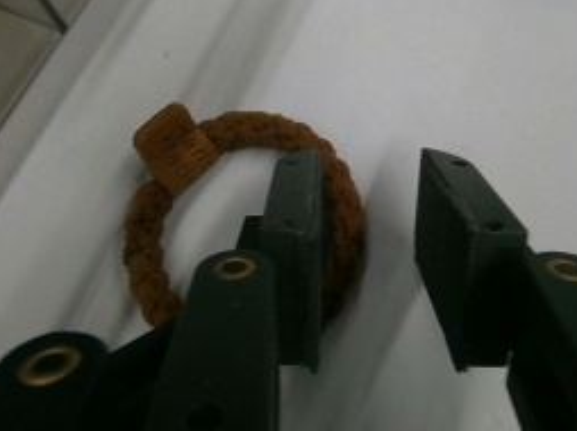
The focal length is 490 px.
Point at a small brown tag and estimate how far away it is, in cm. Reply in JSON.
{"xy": [171, 141], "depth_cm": 10.4}
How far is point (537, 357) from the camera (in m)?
0.06
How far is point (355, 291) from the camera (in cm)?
11.0
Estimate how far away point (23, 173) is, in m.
0.12
